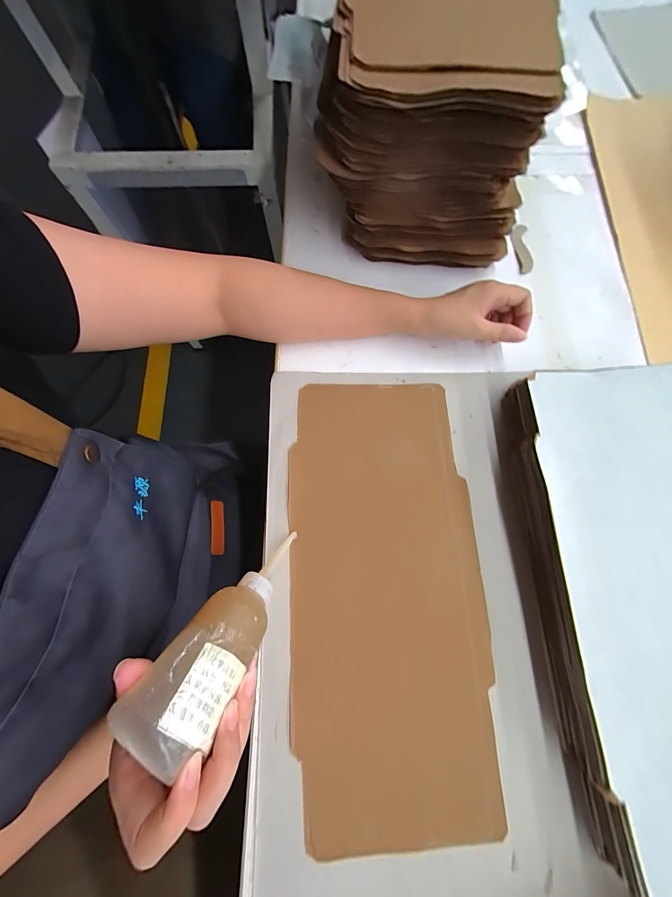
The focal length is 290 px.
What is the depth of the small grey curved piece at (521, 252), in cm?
40.3
